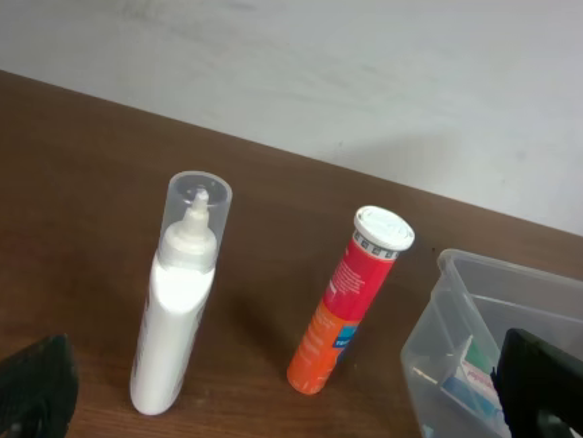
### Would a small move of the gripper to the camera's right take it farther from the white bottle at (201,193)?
Yes

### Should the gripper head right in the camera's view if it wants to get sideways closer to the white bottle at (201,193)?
No

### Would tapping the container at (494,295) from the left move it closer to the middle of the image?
No

